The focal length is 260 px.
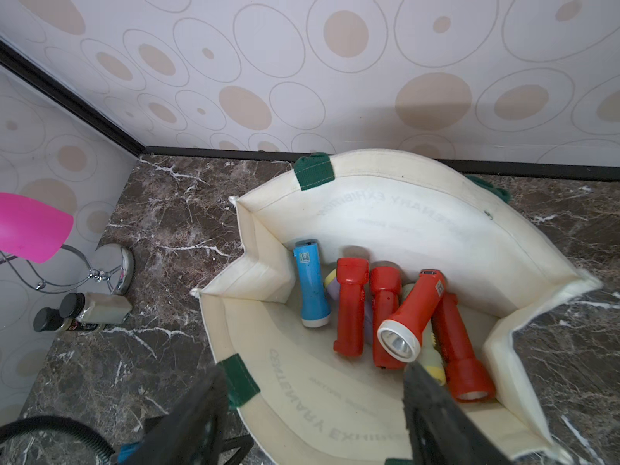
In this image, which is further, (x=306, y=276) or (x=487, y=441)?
(x=306, y=276)

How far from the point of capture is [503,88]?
33.2cm

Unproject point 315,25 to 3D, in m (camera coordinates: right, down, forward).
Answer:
(0.008, -0.244, 0.328)

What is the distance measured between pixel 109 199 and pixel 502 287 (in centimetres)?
88.8

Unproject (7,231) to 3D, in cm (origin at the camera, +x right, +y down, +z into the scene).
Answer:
(-41.9, -0.2, 36.8)

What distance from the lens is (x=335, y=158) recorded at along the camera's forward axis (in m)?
0.26

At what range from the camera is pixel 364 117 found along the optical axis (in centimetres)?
44.0

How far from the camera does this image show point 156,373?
0.49 m

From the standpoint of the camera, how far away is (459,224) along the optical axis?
0.26 m

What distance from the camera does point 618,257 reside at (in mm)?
334

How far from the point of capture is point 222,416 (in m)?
0.09

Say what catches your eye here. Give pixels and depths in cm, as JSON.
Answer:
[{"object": "topmost red flashlight", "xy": [412, 319], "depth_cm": 29.6}]

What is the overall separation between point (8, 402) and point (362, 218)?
0.86m

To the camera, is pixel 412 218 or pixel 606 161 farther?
pixel 606 161

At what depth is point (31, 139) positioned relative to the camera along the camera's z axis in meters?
0.57

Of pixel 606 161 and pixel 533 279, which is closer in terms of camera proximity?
pixel 533 279

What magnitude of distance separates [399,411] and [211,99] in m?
0.55

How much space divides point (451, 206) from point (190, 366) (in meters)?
0.49
